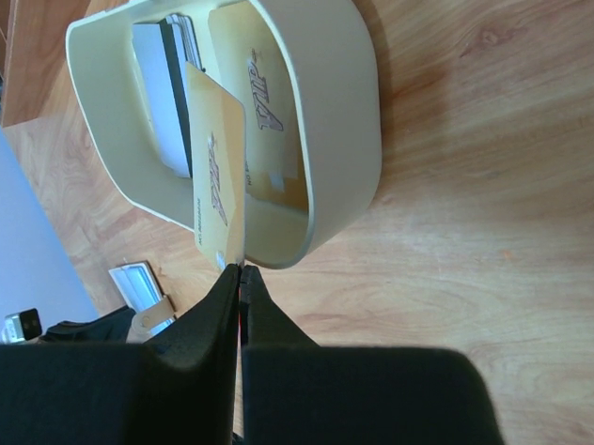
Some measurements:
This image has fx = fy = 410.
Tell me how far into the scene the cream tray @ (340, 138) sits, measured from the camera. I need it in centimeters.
Around 11.9cm.
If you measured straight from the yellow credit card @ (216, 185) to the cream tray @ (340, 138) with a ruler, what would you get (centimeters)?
Around 5.0cm.
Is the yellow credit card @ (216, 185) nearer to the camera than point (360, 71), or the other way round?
Point (360, 71).
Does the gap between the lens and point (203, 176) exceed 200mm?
Nope.
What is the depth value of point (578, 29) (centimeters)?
Around 9.8cm.
